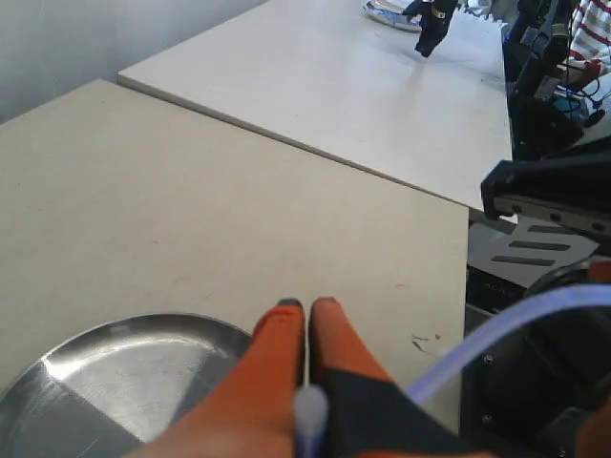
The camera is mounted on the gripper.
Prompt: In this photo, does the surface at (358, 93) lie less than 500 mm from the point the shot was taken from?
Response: No

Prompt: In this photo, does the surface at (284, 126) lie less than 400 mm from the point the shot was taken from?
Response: No

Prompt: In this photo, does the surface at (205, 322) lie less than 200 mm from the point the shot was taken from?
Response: No

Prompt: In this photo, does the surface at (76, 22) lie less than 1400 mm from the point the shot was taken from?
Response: Yes

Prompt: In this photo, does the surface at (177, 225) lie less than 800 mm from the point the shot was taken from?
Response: Yes

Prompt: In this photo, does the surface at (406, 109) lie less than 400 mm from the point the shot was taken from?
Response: No

